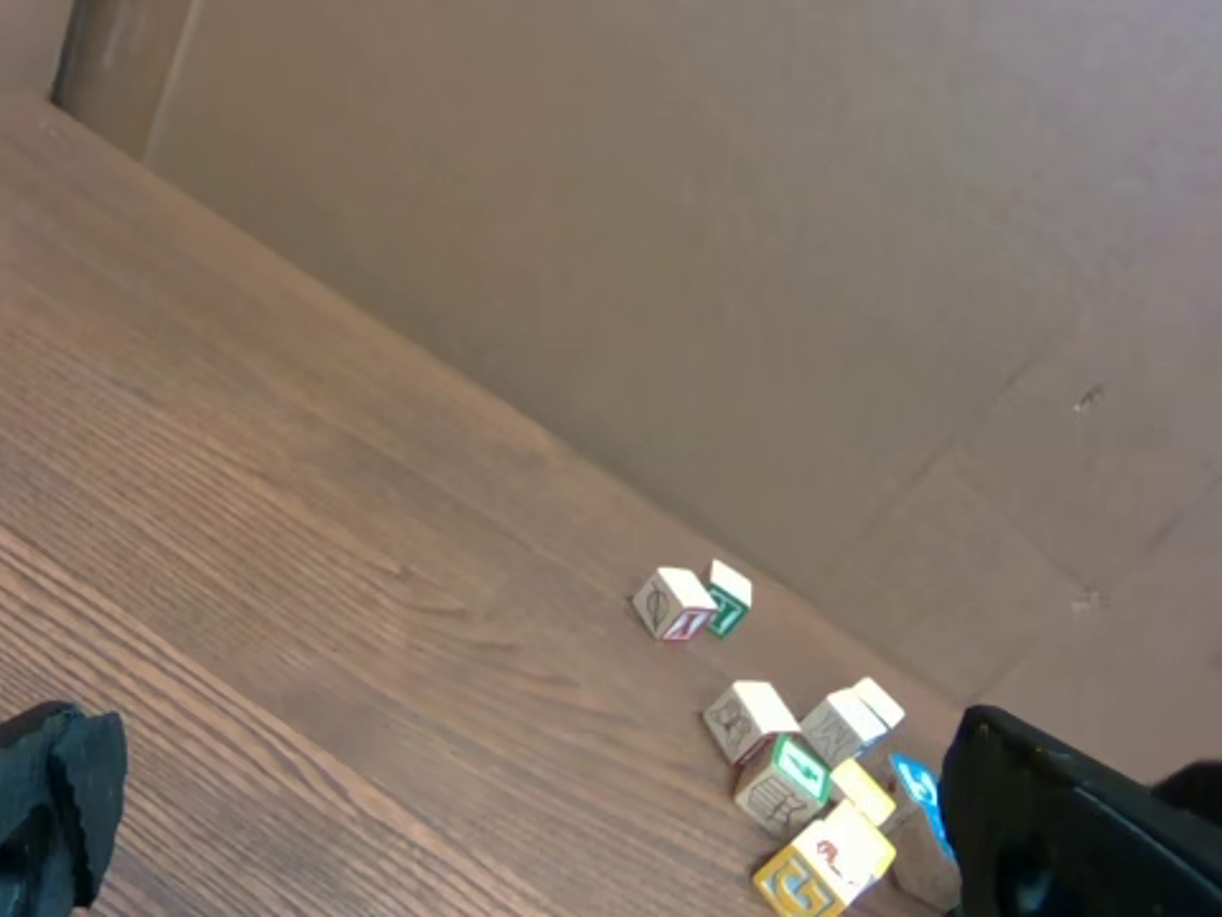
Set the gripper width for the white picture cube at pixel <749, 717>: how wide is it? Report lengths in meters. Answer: 0.038 meters
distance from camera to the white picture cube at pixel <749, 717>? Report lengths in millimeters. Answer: 411 millimeters
